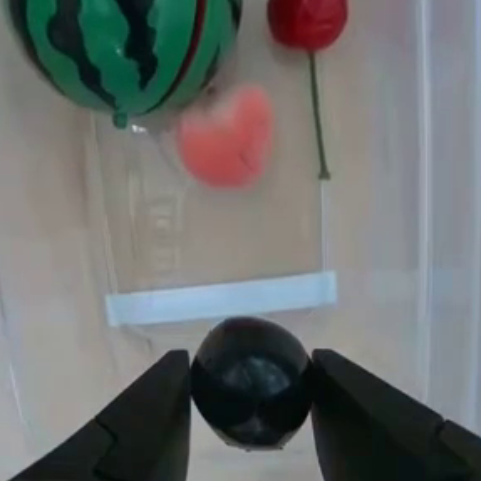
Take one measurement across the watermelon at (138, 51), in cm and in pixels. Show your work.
Physical size ≈ 5.2 cm
Opposite edges: (25, 51), (228, 51)
Size in the image = 228 - 25 = 203 px
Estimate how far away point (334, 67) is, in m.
0.178
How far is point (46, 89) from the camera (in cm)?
18.4
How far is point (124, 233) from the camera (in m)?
0.193
